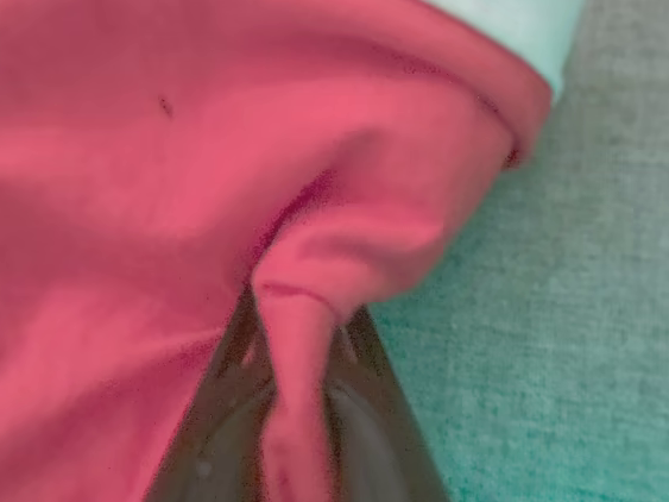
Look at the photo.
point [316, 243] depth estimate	8 centimetres
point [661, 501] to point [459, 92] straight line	6 centimetres
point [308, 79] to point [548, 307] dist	5 centimetres
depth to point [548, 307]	10 centimetres
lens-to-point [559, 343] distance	9 centimetres
